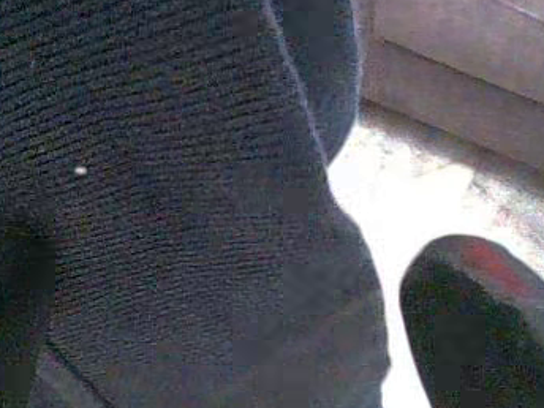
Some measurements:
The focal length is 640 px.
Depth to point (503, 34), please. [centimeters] About 83 centimeters.
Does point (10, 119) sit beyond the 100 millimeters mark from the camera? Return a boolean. false
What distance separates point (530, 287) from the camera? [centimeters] Point (530, 287) sits about 8 centimeters away.
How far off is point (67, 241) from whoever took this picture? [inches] Depth: 4 inches.
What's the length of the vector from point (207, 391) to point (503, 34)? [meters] My estimate is 0.80 meters.
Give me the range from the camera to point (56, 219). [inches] Roughly 4 inches from the viewpoint.
